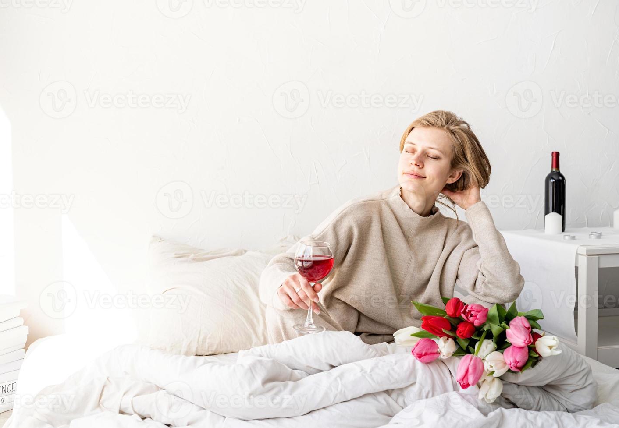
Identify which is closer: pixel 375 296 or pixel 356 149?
pixel 375 296

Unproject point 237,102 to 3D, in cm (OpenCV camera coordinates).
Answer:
(-28, -44, 217)

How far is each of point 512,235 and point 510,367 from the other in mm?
1289

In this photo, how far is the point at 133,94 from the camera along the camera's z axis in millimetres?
2098

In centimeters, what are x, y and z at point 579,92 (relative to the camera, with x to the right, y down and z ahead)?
(122, -55, 251)

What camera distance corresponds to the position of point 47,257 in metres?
2.10

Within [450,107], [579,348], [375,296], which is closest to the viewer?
[375,296]

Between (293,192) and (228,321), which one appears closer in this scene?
(228,321)

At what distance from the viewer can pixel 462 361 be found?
3.51ft

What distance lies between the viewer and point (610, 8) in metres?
2.51

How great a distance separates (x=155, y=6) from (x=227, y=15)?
0.27 metres

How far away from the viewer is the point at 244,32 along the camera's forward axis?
217 centimetres

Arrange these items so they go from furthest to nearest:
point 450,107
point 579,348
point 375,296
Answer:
point 450,107 → point 579,348 → point 375,296

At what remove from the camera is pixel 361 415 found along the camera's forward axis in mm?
1067

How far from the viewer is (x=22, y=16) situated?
2037 mm

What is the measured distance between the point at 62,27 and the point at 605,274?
2.53 m

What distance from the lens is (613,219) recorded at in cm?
255

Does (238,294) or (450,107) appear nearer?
(238,294)

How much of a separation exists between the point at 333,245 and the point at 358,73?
1016mm

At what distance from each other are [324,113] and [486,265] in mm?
1011

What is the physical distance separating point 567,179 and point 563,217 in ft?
0.97

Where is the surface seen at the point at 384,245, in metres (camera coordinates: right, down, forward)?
(0.21, 0.09, 1.56)

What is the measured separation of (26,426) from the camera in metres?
1.10
